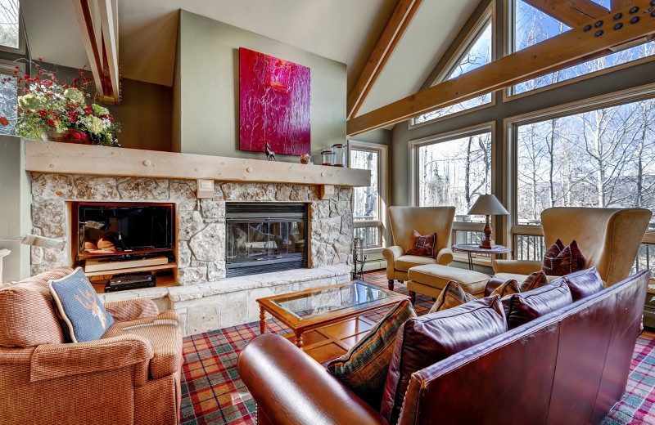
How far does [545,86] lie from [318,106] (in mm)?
2744

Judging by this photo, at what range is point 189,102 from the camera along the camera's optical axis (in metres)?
2.95

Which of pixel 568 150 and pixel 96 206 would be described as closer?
pixel 96 206

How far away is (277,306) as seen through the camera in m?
2.21

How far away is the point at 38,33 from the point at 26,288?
299 centimetres

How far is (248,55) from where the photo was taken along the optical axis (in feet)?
10.8

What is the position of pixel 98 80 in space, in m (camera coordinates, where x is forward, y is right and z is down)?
(2.90, -2.19, -1.27)

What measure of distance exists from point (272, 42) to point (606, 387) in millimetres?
4007

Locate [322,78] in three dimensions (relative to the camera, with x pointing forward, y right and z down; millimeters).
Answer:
(3861, -68, -1717)

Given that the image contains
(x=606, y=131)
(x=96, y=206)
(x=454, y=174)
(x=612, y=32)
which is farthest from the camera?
(x=454, y=174)

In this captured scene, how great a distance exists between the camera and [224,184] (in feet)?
10.1

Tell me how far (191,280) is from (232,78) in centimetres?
213

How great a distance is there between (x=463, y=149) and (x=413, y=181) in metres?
0.96

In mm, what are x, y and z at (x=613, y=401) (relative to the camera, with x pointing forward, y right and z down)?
(1617, 1528, 1012)

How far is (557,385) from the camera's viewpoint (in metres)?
1.04

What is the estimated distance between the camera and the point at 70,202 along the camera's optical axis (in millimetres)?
2662

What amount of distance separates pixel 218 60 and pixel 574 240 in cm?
387

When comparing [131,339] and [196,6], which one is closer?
[131,339]

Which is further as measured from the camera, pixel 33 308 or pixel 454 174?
pixel 454 174

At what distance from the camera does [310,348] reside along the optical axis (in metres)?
2.13

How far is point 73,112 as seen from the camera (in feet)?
7.94

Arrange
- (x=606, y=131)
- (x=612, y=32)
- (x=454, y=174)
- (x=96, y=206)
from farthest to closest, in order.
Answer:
(x=454, y=174), (x=606, y=131), (x=96, y=206), (x=612, y=32)

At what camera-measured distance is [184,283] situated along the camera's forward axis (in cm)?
288
